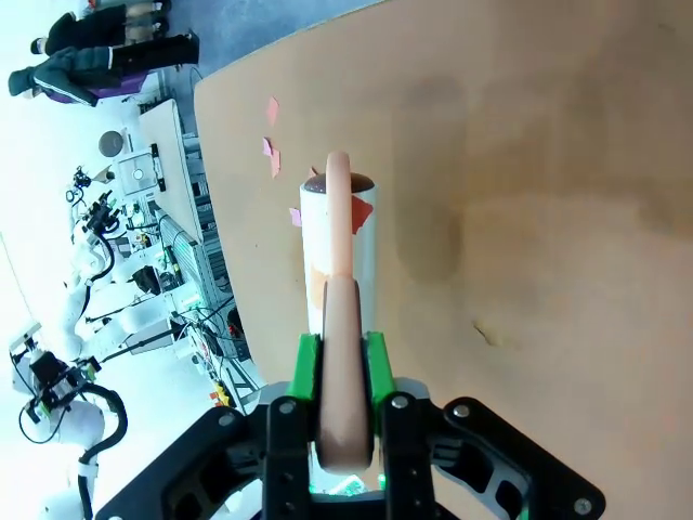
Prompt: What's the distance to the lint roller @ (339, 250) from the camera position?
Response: 183 millimeters

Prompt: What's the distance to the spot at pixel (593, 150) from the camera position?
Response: 151 millimeters

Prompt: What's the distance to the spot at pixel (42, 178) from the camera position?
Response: 3476 millimeters

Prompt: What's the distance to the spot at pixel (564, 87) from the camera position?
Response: 151 millimeters

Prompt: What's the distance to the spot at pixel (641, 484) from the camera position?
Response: 161 millimeters

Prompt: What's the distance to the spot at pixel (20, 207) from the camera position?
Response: 3365 millimeters

